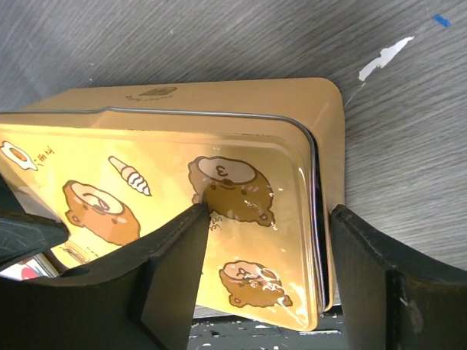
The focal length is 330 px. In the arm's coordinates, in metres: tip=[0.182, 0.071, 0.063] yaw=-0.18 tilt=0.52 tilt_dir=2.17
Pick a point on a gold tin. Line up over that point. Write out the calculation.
Gold tin: at (123, 153)
Where the gripper would land: (266, 210)
Offset right in the picture ~ -0.062 m
Offset up in the picture ~ 0.025 m
Picture right, in the arm's axes = (cos(yaw), sin(yaw)) = (cos(-0.18), sin(-0.18)) = (0.984, -0.179)
Picture up, in the arm's axes = (-sin(yaw), cos(yaw)) = (0.179, 0.984)
Move = offset right * picture right + offset up * picture up = -0.062 * (0.984, -0.179) + 0.025 * (0.179, 0.984) = (-0.057, 0.036) m
Target = tip + move = (0.182, 0.071) + (-0.057, 0.036) = (0.125, 0.107) m
Distance to move = sqrt((-0.057)**2 + 0.036**2) = 0.067 m
Lined up before moving (within 0.02 m)? 0.067 >= 0.02, so no
